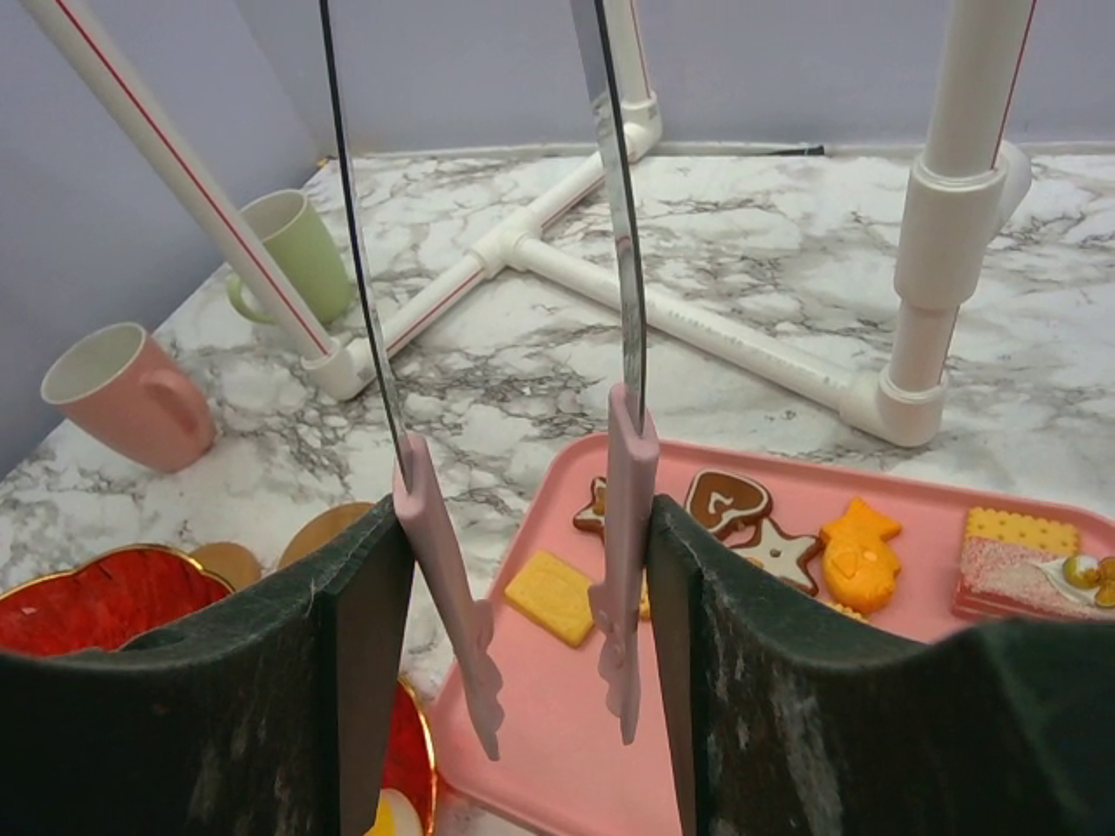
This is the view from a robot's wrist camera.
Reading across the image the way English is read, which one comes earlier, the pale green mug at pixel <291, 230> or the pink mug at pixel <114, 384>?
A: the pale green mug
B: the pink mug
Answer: B
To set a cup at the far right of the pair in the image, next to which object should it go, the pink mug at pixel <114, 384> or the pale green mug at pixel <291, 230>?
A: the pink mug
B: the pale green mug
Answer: B
